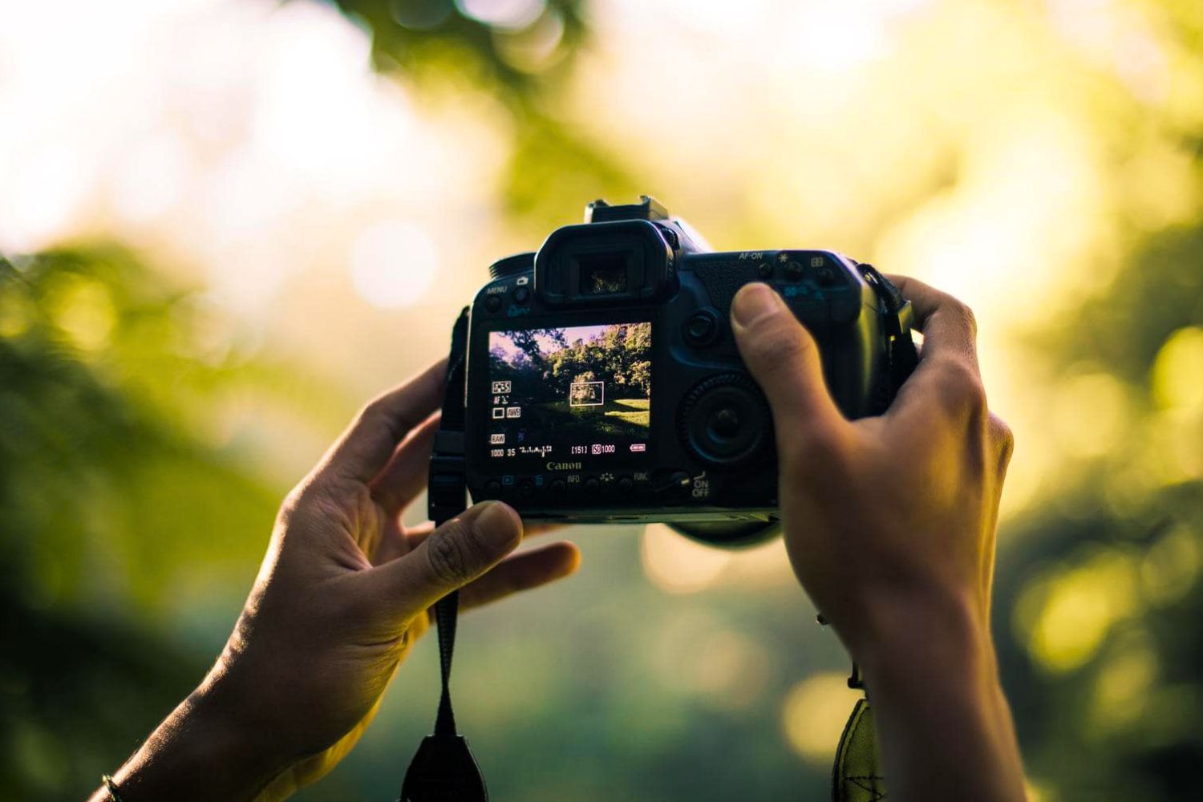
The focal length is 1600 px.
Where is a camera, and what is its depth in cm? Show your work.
Location: (652, 373)
Edges: (450, 405), (909, 326)
Size in pixels = √((909 − 450)² + (405 − 326)²) = 466 px
Physical size ≈ 14.8 cm
Depth = focal length × physical size ÷ size in pixels = 1600 × 14.8 ÷ 466 = 50.8 cm
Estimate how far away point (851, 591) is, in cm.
42.6
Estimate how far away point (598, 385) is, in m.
0.508
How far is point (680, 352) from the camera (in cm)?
50.5
